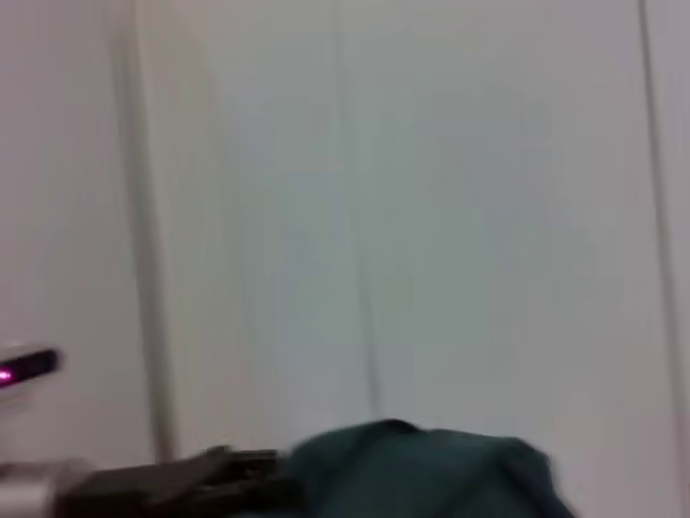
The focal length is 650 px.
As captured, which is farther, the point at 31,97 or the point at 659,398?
the point at 31,97

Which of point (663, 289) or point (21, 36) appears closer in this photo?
point (663, 289)

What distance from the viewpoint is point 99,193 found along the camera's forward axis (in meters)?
1.12

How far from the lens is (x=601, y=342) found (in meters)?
0.50

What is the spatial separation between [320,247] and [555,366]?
0.34 m

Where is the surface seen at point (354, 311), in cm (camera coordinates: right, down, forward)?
(0.2, 5.8, 74.1)

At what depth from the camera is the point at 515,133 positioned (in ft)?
1.75

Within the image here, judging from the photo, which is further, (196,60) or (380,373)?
(196,60)

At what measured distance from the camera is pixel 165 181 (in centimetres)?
111.1

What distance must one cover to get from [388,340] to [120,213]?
2.109 feet

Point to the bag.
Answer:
(431, 474)

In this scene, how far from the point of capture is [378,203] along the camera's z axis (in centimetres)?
68.1

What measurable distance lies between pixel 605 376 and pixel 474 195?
0.603ft

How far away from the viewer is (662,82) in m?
0.44

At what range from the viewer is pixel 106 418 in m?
1.14

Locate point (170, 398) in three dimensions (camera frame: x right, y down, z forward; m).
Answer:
(-0.332, 0.252, 1.201)

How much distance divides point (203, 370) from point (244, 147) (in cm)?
40.1

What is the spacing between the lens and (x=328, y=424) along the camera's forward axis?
81.5 centimetres
